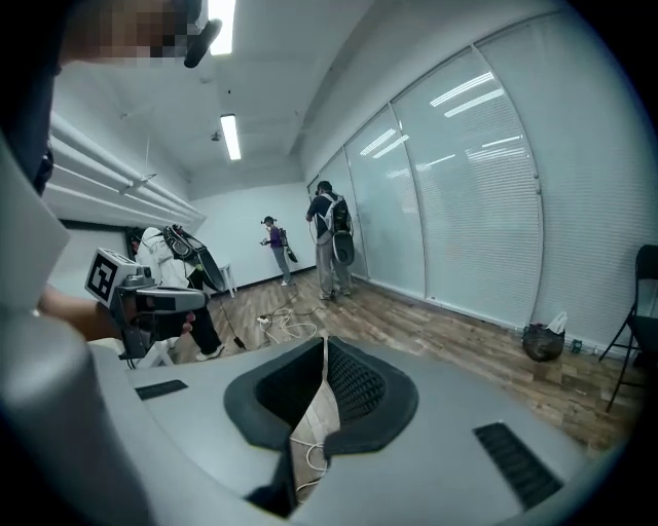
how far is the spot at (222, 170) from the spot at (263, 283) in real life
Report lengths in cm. ~320.3 centimeters
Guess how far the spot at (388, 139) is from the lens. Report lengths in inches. ~59.2 inches
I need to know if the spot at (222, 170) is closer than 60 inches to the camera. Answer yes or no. no
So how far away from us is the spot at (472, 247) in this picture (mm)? ~1063 millimeters
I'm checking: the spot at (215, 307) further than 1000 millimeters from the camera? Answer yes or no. yes
